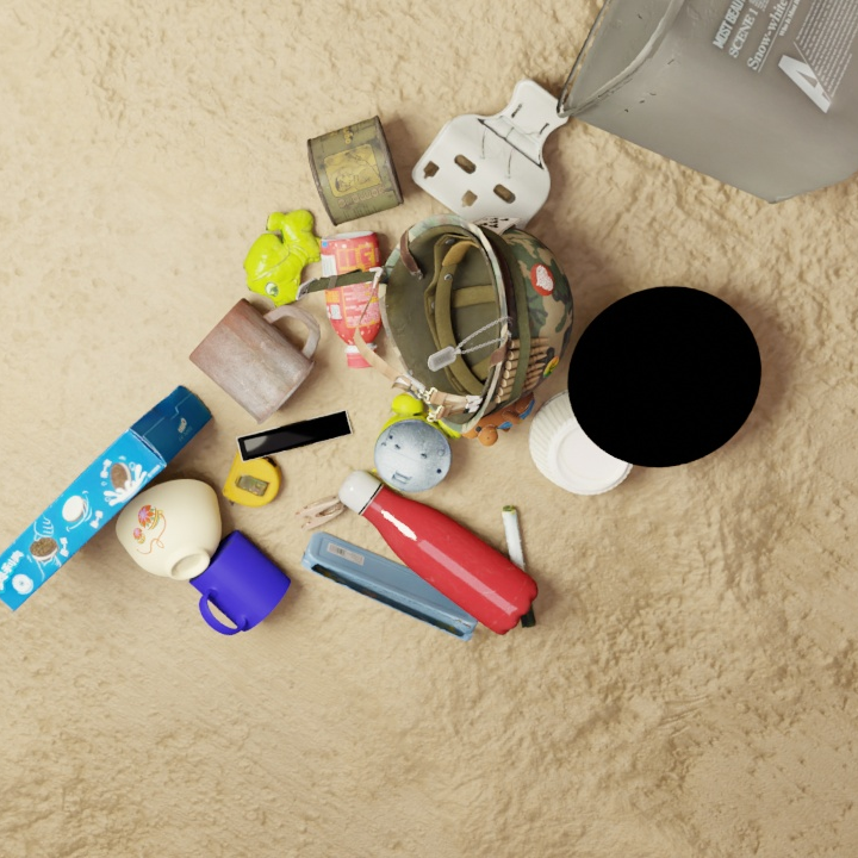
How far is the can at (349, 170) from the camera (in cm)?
107.7
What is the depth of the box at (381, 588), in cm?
122.4
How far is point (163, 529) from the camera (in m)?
1.157
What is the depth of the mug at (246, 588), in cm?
121.9
